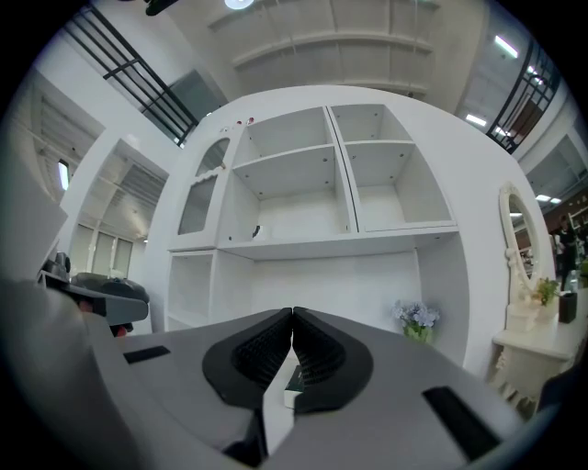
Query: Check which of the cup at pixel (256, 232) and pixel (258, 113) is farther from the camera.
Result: pixel (258, 113)
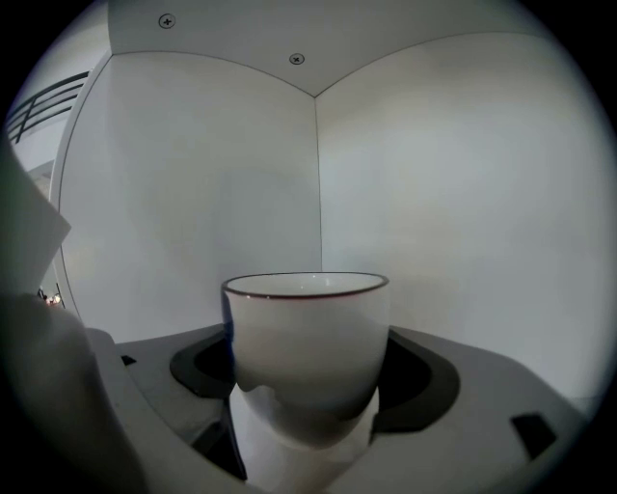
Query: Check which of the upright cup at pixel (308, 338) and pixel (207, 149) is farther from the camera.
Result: pixel (207, 149)
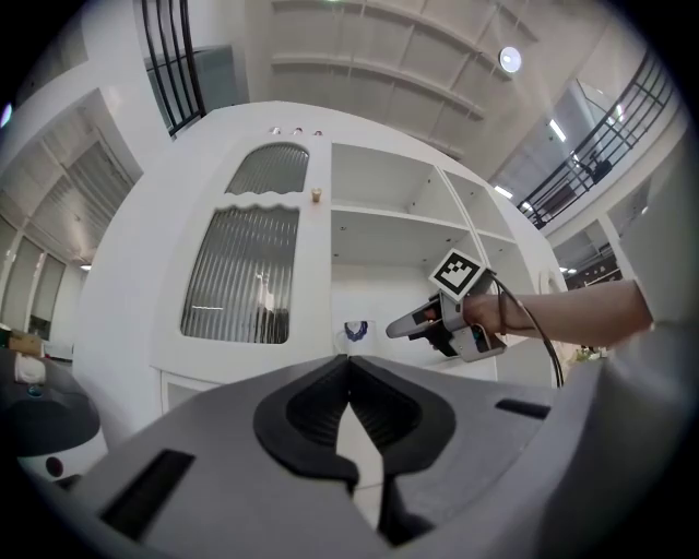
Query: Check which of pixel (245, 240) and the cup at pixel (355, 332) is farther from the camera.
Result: the cup at pixel (355, 332)
